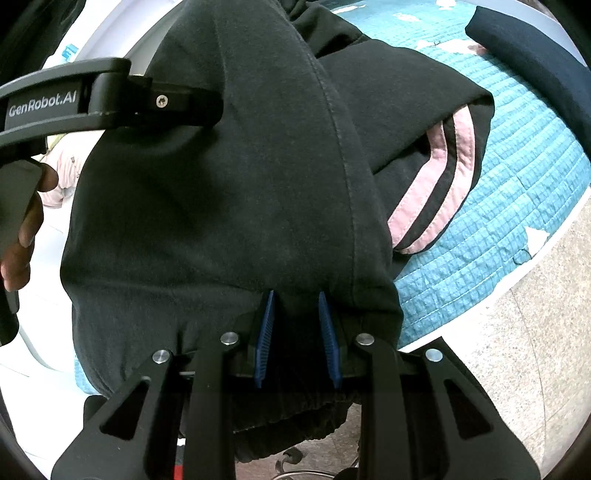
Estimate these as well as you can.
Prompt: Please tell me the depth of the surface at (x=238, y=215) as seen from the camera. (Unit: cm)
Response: 11.5 cm

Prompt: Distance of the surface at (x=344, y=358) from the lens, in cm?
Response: 7.2 cm

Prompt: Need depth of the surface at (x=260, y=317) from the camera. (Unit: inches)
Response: 3.7 in

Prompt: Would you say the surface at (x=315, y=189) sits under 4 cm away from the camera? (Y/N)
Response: N

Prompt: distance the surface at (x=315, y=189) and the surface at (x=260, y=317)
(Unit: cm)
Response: 6.0 cm

